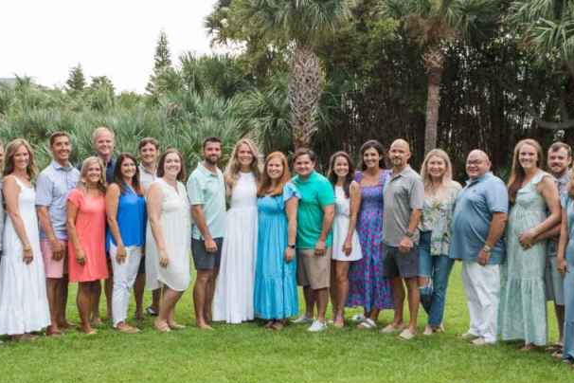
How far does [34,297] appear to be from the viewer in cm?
587

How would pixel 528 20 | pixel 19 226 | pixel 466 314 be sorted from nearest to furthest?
pixel 19 226
pixel 466 314
pixel 528 20

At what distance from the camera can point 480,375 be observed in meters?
5.09

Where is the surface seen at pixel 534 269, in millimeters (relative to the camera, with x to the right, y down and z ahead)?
(2069, 655, 5812)

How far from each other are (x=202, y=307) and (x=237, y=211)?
0.99 m

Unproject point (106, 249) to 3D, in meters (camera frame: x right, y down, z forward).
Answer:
(-1.71, 0.55, 6.39)

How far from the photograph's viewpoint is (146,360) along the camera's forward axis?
5.29 m

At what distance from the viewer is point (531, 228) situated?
5753 mm

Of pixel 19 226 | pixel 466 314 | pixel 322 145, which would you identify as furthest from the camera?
pixel 322 145

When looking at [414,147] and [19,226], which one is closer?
[19,226]

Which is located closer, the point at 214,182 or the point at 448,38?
the point at 214,182

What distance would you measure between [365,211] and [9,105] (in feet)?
55.3

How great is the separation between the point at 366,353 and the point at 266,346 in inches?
32.9

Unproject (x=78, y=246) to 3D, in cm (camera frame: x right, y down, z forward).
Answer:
(-186, 49, 602)

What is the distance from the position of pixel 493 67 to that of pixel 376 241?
49.5ft

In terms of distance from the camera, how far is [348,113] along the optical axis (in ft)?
68.2

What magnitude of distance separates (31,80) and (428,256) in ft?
87.8

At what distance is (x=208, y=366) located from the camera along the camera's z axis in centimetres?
513

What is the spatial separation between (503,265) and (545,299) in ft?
1.52

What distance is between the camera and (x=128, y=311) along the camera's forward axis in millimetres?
7632

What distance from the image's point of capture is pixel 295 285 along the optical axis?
6512mm

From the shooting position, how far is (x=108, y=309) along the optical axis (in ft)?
22.6

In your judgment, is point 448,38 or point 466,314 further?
point 448,38
